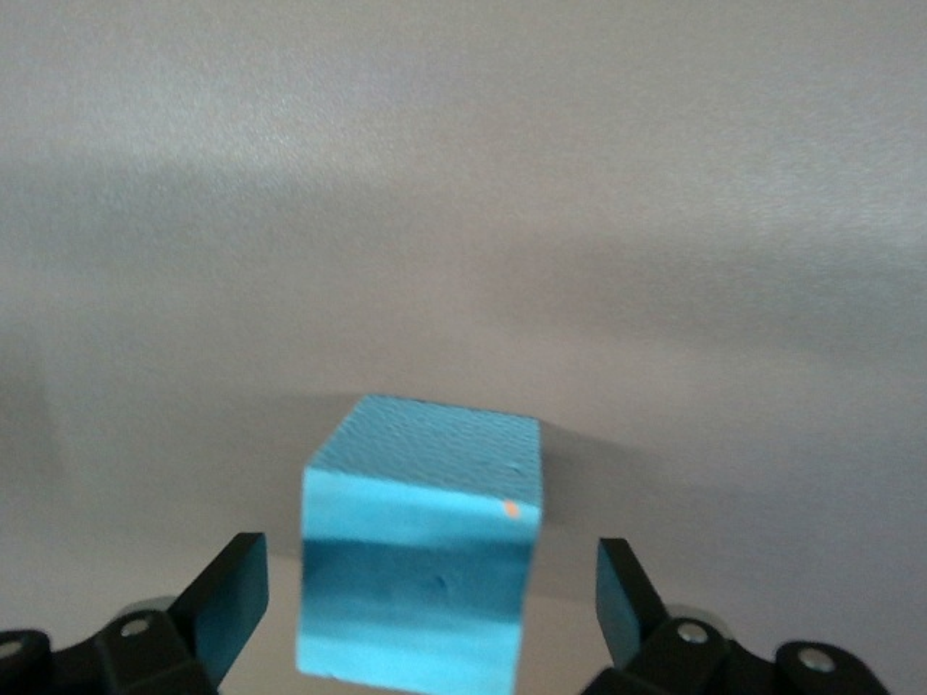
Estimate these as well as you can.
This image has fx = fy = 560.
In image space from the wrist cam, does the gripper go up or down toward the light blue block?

up

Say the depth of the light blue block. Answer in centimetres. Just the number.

13.5

